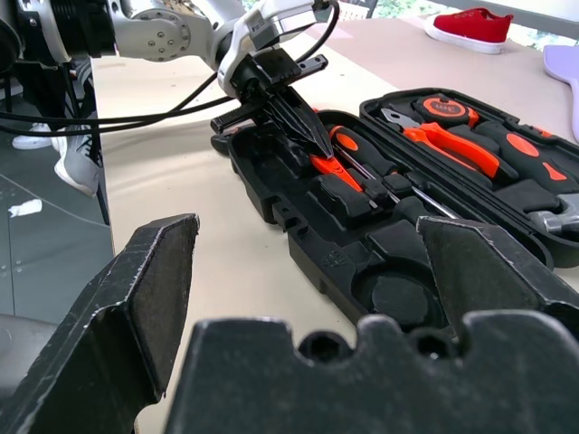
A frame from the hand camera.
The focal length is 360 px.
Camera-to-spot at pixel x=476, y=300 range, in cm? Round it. 8 cm.
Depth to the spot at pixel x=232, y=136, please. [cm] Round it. 32 cm.
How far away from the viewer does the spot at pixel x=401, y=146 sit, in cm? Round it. 32 cm.
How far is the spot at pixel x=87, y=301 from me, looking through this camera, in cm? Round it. 6 cm.
